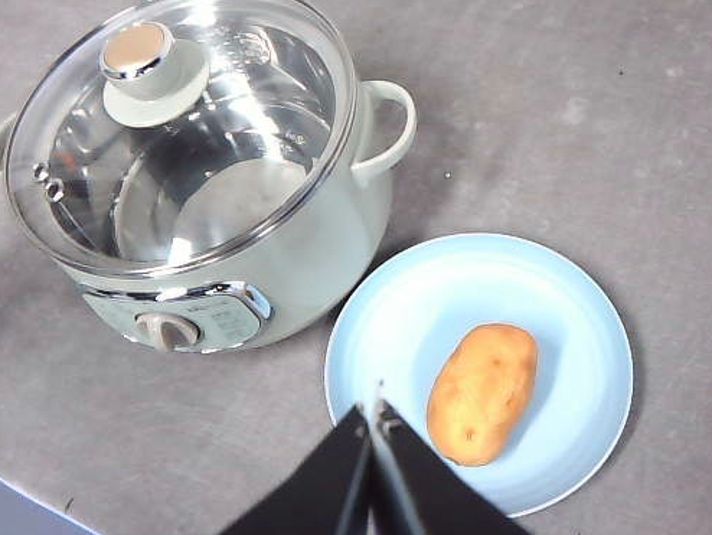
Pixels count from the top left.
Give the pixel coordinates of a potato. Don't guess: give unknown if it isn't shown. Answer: (482, 392)
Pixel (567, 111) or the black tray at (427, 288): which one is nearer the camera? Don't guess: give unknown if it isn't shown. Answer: unknown
